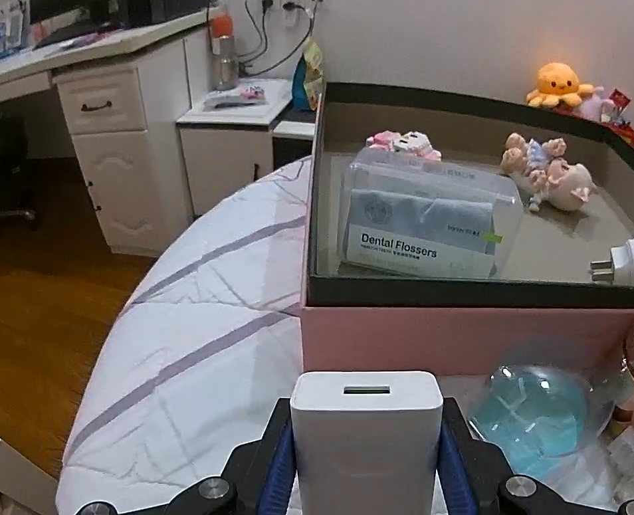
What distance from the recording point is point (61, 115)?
63.96 inches

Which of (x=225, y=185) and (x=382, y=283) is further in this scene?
(x=225, y=185)

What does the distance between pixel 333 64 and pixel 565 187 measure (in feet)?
3.941

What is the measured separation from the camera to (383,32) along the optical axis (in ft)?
3.882

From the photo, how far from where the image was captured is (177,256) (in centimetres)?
23.9

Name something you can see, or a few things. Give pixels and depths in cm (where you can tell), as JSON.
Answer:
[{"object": "clear blue dome", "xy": [532, 412]}, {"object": "pig doll", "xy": [552, 173], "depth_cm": 26.8}, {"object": "white USB charger", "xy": [366, 452], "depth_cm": 9.6}, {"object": "pink box", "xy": [439, 333], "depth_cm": 15.5}, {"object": "desk", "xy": [60, 60], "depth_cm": 87.1}]

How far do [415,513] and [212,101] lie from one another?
122.2cm

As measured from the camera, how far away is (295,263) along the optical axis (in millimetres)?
231

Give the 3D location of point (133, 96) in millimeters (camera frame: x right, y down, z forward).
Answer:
(-477, -423, 928)

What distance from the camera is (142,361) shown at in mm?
180

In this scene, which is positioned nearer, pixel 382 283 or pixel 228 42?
pixel 382 283

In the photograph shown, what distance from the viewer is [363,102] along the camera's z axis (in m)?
0.320

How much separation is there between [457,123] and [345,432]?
0.991 ft

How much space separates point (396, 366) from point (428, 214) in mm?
74

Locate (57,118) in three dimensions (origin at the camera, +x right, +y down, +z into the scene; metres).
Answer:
(-1.283, -0.710, 1.640)

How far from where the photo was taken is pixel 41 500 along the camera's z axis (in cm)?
44.4

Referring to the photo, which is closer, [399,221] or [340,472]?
[340,472]

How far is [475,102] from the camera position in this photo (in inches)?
12.45
